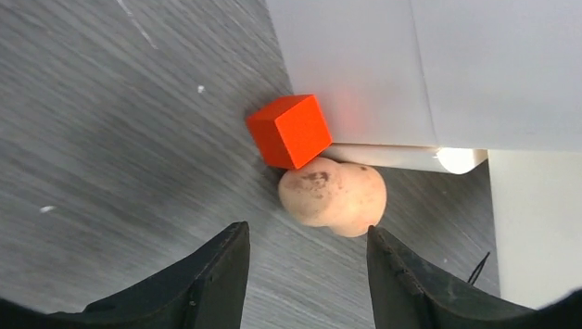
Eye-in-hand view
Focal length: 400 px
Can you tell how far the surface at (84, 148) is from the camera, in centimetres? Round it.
About 15 cm from the camera.
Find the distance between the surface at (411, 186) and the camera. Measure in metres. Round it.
Its depth is about 0.26 m.
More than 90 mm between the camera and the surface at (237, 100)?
Yes.
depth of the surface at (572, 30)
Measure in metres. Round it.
Roughly 0.10 m.
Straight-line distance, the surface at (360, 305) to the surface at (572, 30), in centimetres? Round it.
They're about 19 cm apart.
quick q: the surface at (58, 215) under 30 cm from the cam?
Yes.
